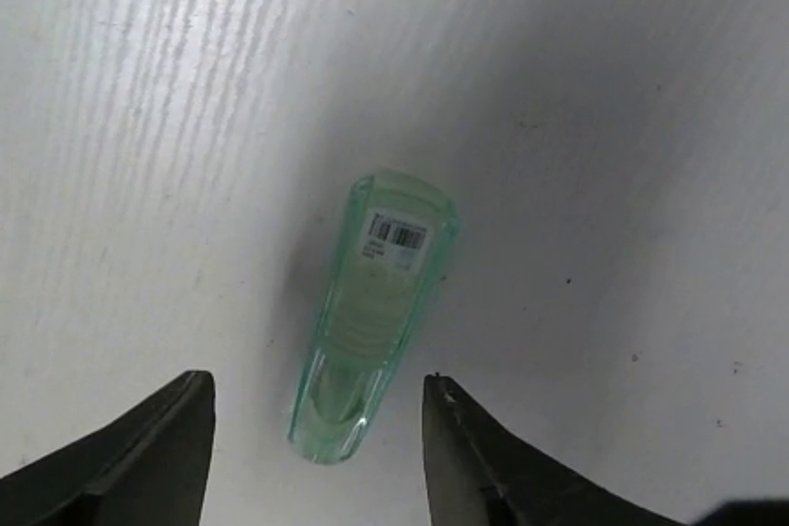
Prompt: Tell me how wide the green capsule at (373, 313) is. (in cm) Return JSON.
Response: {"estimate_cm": 2.5}

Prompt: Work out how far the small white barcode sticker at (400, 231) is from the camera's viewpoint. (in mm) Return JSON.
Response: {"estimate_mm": 172}

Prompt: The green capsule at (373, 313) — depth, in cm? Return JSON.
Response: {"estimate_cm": 18.2}

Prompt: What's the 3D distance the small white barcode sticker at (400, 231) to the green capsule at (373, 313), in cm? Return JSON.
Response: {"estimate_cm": 2.3}

